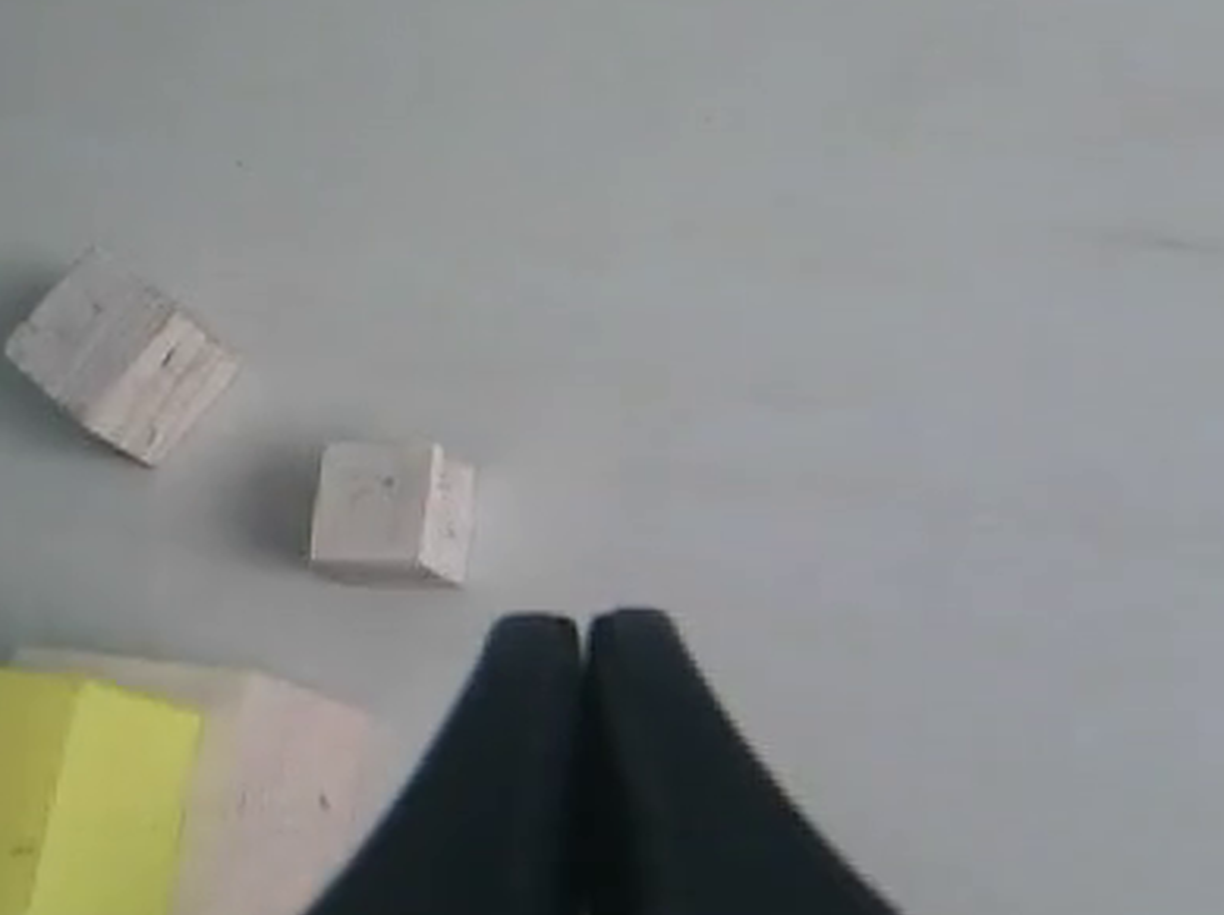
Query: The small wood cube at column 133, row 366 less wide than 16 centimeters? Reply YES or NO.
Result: YES
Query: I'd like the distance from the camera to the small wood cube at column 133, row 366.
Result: Approx. 52.7 centimeters
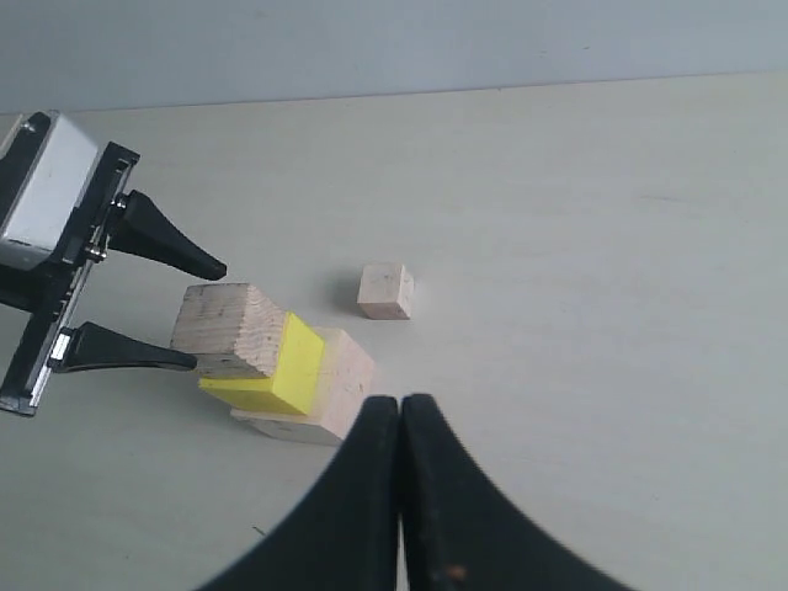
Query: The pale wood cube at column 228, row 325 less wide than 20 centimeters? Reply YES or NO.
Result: YES
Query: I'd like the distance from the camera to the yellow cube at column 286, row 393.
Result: Approx. 42.7 centimeters
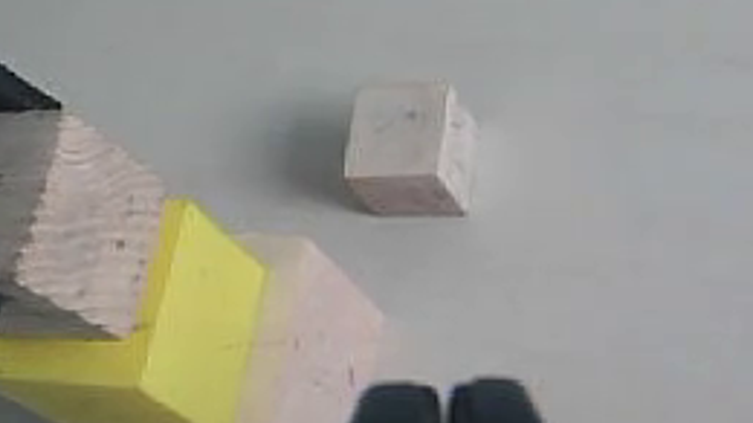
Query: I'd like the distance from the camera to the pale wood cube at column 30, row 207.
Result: Approx. 38.0 centimeters
